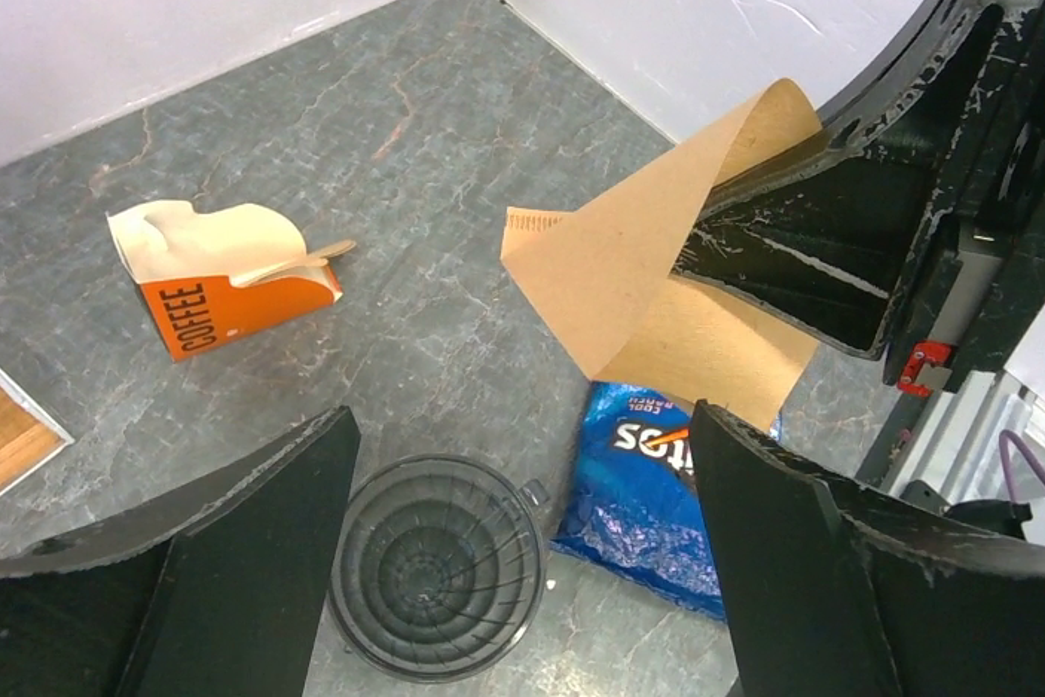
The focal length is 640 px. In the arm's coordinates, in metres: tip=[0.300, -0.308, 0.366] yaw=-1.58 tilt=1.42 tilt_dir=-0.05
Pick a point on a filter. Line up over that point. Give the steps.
Filter: pixel (434, 593)
Spot straight below the gripper: (428, 595)
Offset right in the image ~ 0.004 m
Offset up in the image ~ 0.001 m
Image right, in the arm's axes = (cos(yaw), sin(yaw)) = (cos(-1.58), sin(-1.58)) = (-0.009, -1.000)
Image up, in the arm's axes = (-sin(yaw), cos(yaw)) = (1.000, -0.009)
Move = offset right * image right + offset up * image up = 0.004 * (-0.009, -1.000) + 0.001 * (1.000, -0.009) = (0.001, -0.004) m
New position = tip + move = (0.300, -0.308) + (0.001, -0.004) = (0.301, -0.312) m
Length of the move = sqrt(0.001**2 + (-0.004)**2) = 0.004 m
Already lined up (within 0.02 m)? 0.004 < 0.02, so yes
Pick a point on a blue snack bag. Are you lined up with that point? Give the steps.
Blue snack bag: pixel (632, 526)
Spot straight below the gripper: (428, 595)
Offset right in the image ~ 0.150 m
Offset up in the image ~ 0.061 m
Image right, in the arm's axes = (cos(yaw), sin(yaw)) = (cos(-1.58), sin(-1.58)) = (-0.009, -1.000)
Image up, in the arm's axes = (-sin(yaw), cos(yaw)) = (1.000, -0.009)
Move = offset right * image right + offset up * image up = 0.150 * (-0.009, -1.000) + 0.061 * (1.000, -0.009) = (0.060, -0.151) m
New position = tip + move = (0.300, -0.308) + (0.060, -0.151) = (0.360, -0.459) m
Length of the move = sqrt(0.060**2 + (-0.151)**2) = 0.162 m
Lined up (within 0.02 m)? 0.162 >= 0.02, so no
